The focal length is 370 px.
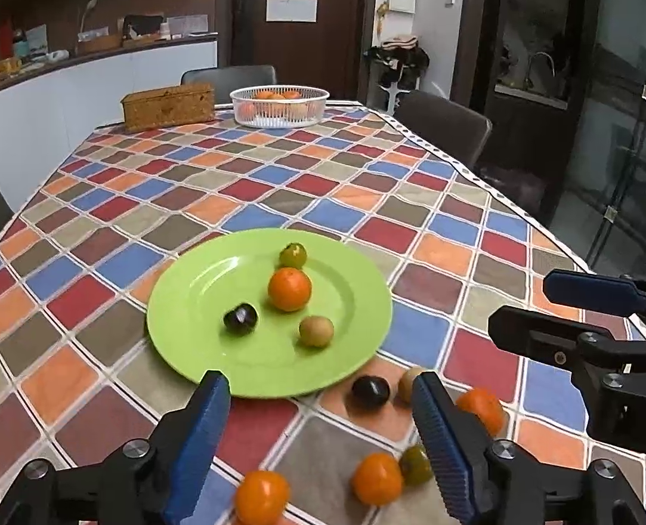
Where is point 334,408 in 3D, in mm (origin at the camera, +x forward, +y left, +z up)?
(255, -8, -107)

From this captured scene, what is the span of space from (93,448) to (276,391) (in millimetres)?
147

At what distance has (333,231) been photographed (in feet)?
1.501

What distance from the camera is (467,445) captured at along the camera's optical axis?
0.257 feet

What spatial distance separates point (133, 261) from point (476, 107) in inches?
79.81

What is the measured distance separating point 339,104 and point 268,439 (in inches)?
45.54

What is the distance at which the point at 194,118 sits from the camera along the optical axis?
896 mm

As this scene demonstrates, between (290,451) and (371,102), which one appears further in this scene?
(371,102)

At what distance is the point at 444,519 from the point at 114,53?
2.157 m

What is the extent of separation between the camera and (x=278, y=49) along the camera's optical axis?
212.9 cm

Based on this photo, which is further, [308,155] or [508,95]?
[508,95]

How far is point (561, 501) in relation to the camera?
0.057 meters

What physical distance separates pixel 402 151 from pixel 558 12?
2831 millimetres

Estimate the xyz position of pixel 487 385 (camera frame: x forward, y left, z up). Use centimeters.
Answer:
(27.5, -13.9, -10.2)

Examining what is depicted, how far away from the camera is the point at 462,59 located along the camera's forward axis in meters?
1.679

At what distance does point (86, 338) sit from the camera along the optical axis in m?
0.288

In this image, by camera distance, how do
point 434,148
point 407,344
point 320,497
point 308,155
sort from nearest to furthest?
point 320,497 < point 407,344 < point 308,155 < point 434,148

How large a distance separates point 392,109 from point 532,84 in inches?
54.17

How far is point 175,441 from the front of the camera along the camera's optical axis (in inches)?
3.15

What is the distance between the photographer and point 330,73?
2.312 m

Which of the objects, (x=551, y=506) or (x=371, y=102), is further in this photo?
(x=371, y=102)

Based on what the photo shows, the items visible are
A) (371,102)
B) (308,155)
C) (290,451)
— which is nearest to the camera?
(290,451)

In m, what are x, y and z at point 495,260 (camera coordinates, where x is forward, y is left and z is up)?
(0.433, -0.221, 0.005)
